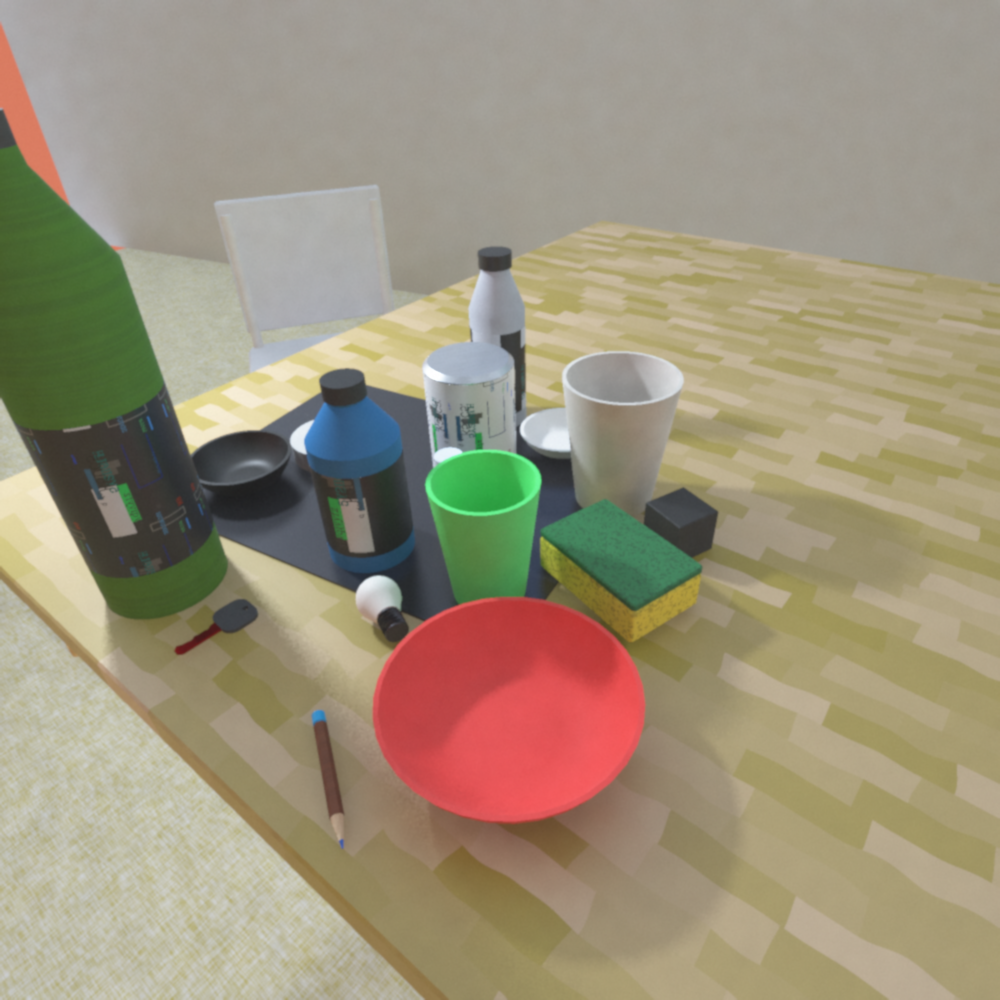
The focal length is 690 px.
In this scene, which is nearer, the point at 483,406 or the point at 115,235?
the point at 483,406

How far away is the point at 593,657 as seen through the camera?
419mm

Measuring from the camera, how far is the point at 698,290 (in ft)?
3.22

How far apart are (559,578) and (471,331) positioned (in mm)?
263

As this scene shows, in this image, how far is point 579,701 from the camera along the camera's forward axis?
1.356ft

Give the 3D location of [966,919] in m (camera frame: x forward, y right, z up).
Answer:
(0.318, 0.214, -0.192)

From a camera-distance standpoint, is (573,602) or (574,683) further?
(573,602)

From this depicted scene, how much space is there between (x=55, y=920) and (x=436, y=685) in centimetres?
121.7

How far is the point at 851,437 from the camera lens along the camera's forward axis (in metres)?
0.65

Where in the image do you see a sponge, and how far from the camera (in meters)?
(620, 568), 0.462 meters

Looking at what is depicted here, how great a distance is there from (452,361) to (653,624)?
257mm

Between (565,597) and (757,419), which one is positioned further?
(757,419)

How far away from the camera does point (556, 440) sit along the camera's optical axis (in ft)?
2.15

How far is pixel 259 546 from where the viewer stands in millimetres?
549

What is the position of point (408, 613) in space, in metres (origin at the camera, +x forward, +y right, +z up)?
(0.485, -0.064, -0.079)

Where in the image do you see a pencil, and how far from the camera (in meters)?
[329, 774], 0.380 meters

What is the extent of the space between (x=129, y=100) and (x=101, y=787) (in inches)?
153.32

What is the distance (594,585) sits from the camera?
46.3 centimetres

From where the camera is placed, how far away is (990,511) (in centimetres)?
55.7
